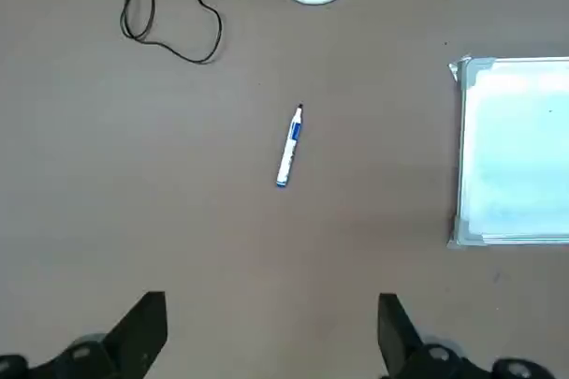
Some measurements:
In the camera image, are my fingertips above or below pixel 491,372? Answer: above
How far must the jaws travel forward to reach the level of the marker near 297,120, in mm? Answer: 438 mm
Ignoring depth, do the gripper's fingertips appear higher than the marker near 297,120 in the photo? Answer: no
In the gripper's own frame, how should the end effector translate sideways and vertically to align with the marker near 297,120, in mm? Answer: right: 6 mm / up: 93 mm
